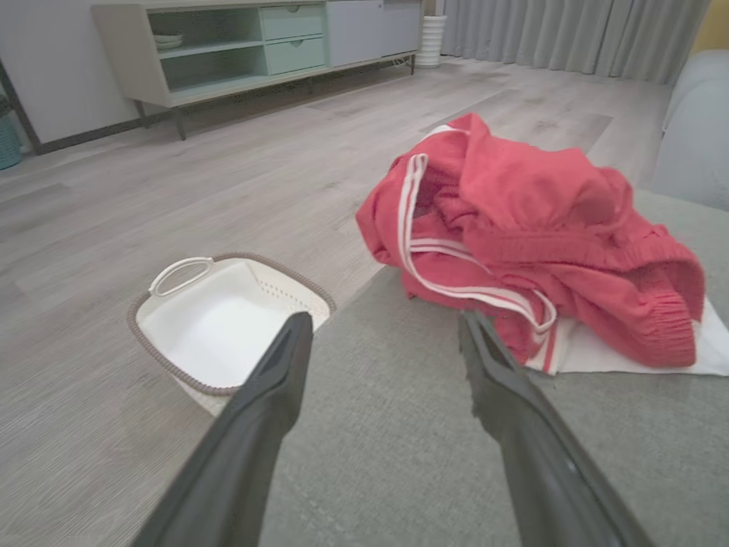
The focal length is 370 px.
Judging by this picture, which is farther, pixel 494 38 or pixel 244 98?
pixel 494 38

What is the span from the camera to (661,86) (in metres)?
2.69

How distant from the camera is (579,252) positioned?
202 millimetres

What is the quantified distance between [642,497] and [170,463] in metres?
0.58

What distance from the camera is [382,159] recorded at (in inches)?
57.60

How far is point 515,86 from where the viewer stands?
2.57m

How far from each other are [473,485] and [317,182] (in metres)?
1.23

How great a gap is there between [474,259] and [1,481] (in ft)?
2.38

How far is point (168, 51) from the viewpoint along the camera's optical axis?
5.230ft

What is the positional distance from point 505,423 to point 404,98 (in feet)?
8.09

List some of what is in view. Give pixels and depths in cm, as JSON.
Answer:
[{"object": "grey sofa cushion", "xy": [657, 455], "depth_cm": 16.4}, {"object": "crumpled red garment", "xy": [544, 221], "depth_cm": 19.7}, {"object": "white basket", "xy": [148, 346], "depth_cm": 51.7}]

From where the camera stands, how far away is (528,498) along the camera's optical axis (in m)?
0.06

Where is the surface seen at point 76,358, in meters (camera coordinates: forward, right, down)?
(0.699, -0.539, 0.160)

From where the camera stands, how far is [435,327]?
0.25 metres

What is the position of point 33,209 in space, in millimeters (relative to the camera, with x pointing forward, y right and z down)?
(1197, -1050, -204)

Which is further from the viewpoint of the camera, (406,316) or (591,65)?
(591,65)

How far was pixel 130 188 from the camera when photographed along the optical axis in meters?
1.30

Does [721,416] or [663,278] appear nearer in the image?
[721,416]
